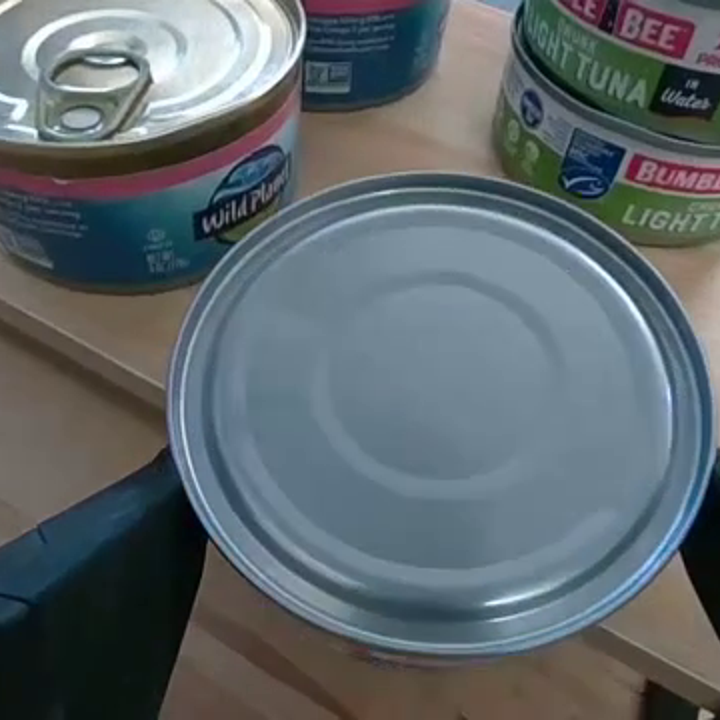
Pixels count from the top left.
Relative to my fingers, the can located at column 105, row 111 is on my left.
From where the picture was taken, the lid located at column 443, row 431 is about 90 millimeters away.
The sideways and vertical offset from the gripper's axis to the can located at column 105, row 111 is 63 millimeters to the left and 57 millimeters up.
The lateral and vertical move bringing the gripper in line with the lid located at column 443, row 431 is 2 millimeters to the left and 15 millimeters up.
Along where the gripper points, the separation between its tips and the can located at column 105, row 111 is 34 millimeters.
